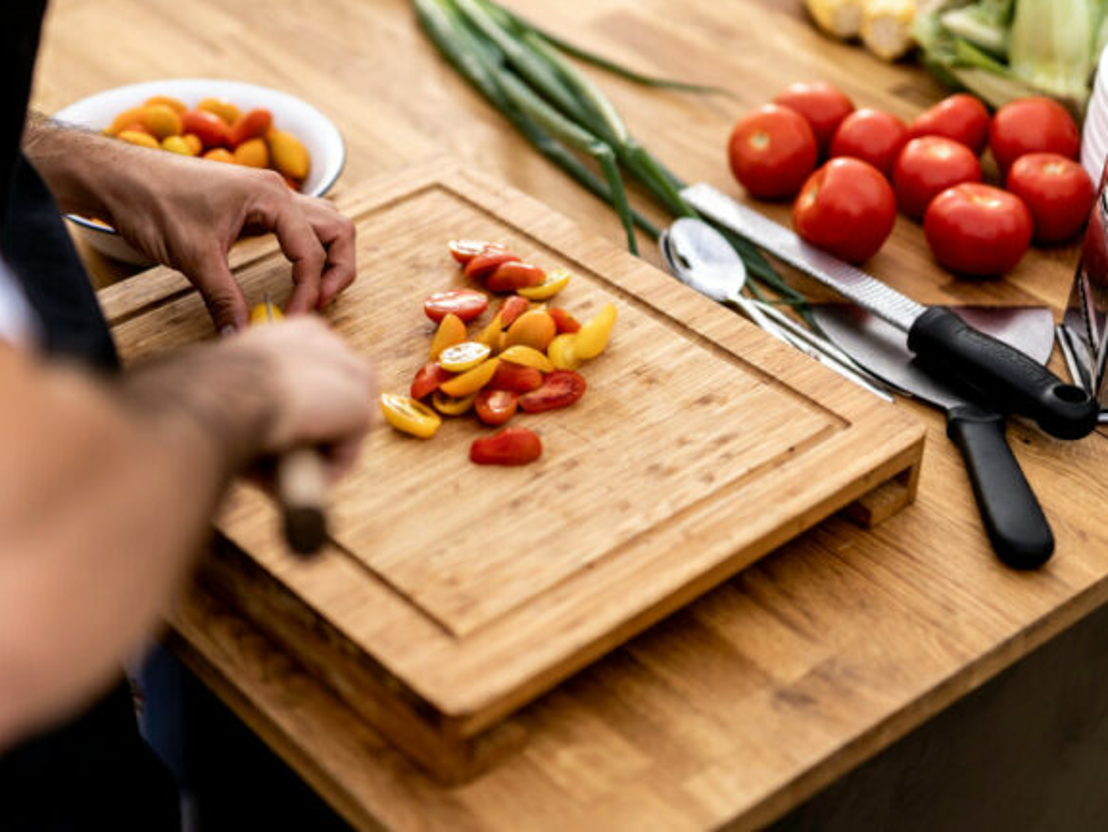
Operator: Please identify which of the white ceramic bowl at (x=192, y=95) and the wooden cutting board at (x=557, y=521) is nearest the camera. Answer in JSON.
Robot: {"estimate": "wooden cutting board"}
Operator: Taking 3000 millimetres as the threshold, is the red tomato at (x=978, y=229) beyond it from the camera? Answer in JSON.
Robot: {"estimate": false}
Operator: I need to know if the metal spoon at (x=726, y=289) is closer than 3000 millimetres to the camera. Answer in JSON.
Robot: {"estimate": true}
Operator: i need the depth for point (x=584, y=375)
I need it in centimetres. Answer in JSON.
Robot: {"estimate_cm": 141.0}
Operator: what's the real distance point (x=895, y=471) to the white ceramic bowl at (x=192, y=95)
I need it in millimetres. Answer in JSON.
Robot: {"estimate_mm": 606}
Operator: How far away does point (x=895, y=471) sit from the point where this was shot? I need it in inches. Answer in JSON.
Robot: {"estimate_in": 53.6}
